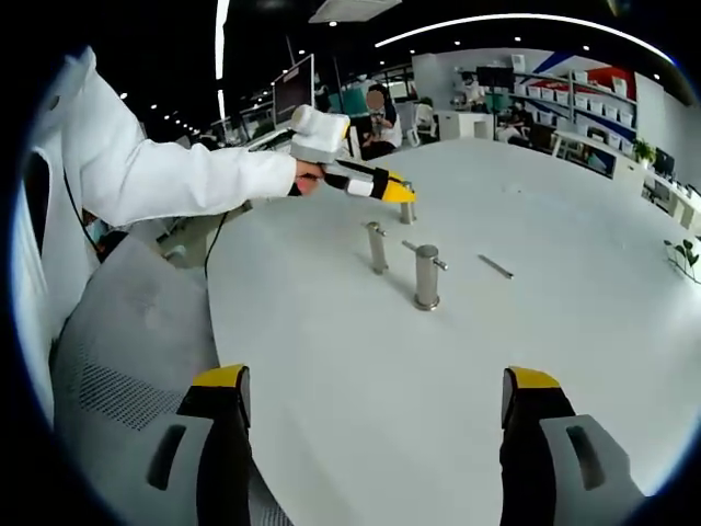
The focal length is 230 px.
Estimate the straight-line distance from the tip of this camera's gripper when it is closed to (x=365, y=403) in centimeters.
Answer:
5.5

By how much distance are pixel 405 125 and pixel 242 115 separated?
3.586 meters

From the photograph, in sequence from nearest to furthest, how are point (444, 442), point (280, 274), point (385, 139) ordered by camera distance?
1. point (444, 442)
2. point (280, 274)
3. point (385, 139)

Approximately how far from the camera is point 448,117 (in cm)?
288.0

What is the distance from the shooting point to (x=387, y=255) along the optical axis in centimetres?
29.9

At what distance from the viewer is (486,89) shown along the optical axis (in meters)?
2.720

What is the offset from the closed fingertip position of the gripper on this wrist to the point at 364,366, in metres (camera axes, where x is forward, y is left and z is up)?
(0.059, 0.005, -0.023)

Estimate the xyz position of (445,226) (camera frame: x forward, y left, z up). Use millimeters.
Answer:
(334, -120, 63)

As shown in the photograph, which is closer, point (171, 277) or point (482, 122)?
point (171, 277)

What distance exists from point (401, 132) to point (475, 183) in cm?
230.2

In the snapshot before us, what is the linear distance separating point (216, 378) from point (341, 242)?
280 millimetres

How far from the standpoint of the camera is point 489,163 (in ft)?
1.857

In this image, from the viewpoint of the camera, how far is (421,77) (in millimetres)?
3958

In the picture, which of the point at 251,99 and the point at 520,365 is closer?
the point at 520,365

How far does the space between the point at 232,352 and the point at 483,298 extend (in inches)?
10.82

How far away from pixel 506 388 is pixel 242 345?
0.801 ft

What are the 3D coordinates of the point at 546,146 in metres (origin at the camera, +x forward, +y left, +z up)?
(3.000, -3.497, 2.355)

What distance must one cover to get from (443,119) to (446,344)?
3.859 metres

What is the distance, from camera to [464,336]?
18.9 cm

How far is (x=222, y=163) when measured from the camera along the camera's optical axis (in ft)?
0.756

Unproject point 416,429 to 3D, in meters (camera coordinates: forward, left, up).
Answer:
(0.136, -0.037, -0.117)

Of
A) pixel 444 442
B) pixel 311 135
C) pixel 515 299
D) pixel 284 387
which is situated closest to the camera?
pixel 444 442

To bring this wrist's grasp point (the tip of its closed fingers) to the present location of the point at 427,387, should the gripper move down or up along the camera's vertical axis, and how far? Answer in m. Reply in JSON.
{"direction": "down", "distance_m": 0.032}

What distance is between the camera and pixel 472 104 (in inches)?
130.04

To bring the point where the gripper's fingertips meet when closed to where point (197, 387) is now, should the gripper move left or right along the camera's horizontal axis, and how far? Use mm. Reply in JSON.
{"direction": "left", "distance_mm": 76}

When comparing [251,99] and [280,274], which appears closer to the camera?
[280,274]

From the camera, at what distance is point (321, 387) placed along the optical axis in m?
0.174
